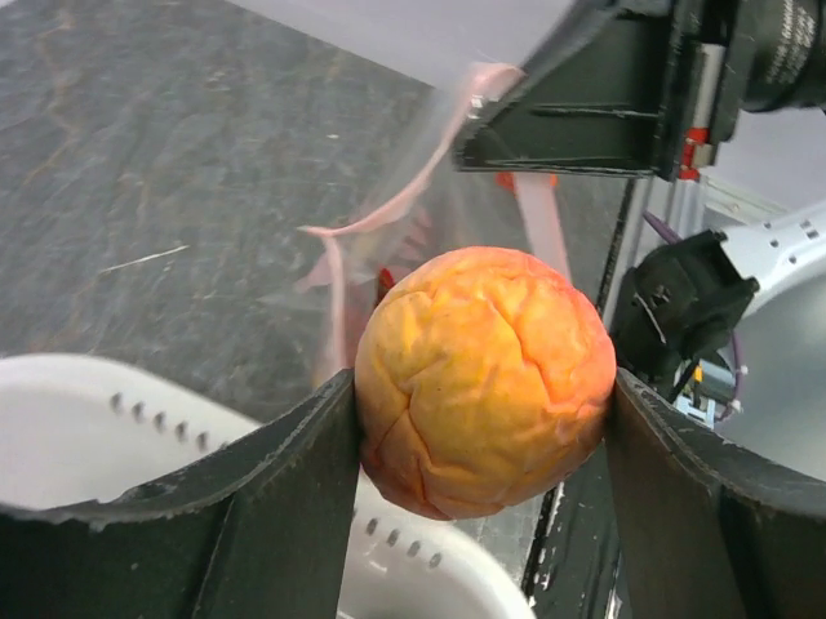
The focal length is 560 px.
Q1. What is the distance between the camera and the small round orange-yellow toy fruit located at (x=484, y=370)?
(A) 238 mm
(B) 346 mm
(C) 164 mm
(D) 113 mm
A1. D

Q2. Judging by the image, how wide do you think the small round orange-yellow toy fruit located at (x=484, y=370) is?
(A) 113 mm
(B) 59 mm
(C) 16 mm
(D) 30 mm
A2. B

